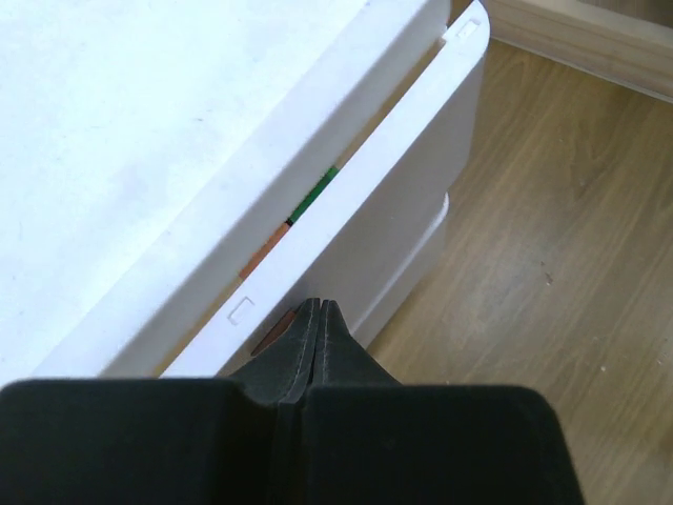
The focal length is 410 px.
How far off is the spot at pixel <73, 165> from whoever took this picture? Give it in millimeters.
150 millimeters.
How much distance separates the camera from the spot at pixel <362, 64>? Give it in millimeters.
125 millimeters or so.
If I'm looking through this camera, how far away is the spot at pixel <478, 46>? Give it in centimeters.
It's 13.9 centimeters away.
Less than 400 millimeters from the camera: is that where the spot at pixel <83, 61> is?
Yes
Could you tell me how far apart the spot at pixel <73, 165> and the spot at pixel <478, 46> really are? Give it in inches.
Close to 5.9 inches.
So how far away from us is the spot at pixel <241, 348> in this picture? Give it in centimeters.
The spot at pixel <241, 348> sits about 12.3 centimeters away.
